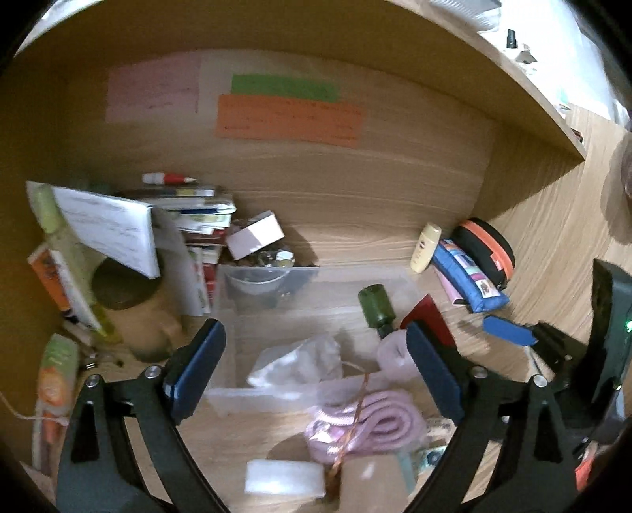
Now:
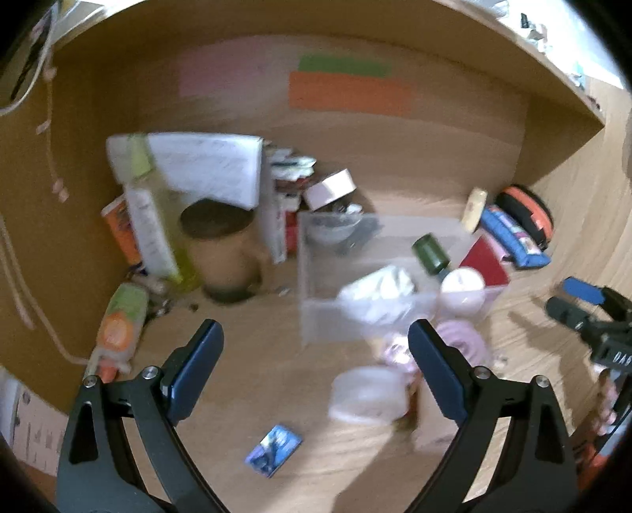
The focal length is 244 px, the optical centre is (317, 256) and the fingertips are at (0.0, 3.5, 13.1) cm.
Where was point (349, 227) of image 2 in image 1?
[276, 279]
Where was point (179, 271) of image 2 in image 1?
[101, 326]
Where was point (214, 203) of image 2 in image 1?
[121, 266]
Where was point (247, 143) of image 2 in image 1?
[137, 210]
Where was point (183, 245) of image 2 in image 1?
[98, 305]
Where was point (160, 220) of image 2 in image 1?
[74, 279]
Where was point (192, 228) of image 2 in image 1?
[100, 294]
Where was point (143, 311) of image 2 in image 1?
[75, 364]
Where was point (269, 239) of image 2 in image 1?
[189, 293]
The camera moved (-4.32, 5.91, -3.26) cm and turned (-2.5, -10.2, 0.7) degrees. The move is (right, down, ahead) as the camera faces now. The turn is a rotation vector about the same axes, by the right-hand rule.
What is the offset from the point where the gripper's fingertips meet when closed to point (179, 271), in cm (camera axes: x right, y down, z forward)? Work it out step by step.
Match in image 1: (101, 326)
Lens distortion: too large to triangulate
Estimated depth ≈ 27.8 cm
Right of the camera ≈ -17.9 cm
Down from the camera ≈ 1.9 cm
From the fingertips = (right, down, depth) − fingertips = (-17.9, 1.9, 27.8) − (0.0, 3.5, 13.1) = (-17.9, -1.6, 14.7) cm
Would the fingertips close on that exact spot? no
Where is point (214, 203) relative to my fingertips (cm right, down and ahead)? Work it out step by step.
Match in image 1: (121, 266)
Lens distortion: too large to triangulate
Estimated depth ≈ 26.7 cm
Right of the camera ≈ -12.2 cm
Down from the camera ≈ -6.4 cm
From the fingertips = (right, down, depth) − fingertips = (-12.2, -6.4, 26.7) − (0.0, 3.5, 13.1) = (-12.2, -9.9, 13.6) cm
Would the fingertips close on that exact spot? no
